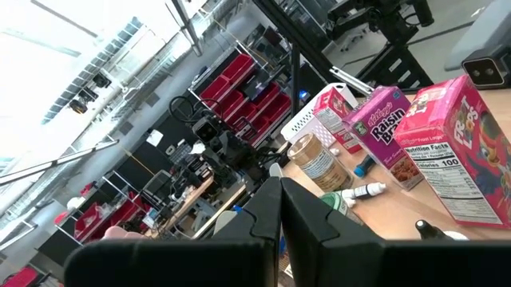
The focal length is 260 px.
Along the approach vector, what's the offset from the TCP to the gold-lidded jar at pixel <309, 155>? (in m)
0.295

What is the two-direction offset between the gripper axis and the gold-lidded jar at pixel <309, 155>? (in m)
right by 0.073, down by 0.103

